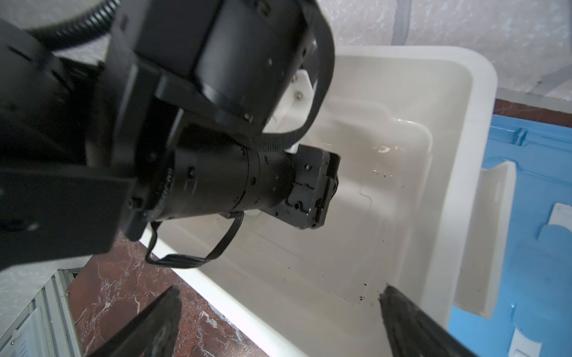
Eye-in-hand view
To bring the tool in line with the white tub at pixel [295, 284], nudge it right.
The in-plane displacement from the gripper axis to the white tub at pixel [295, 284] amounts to 26 millimeters to the right and 166 millimeters down.
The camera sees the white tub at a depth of 287 millimeters.
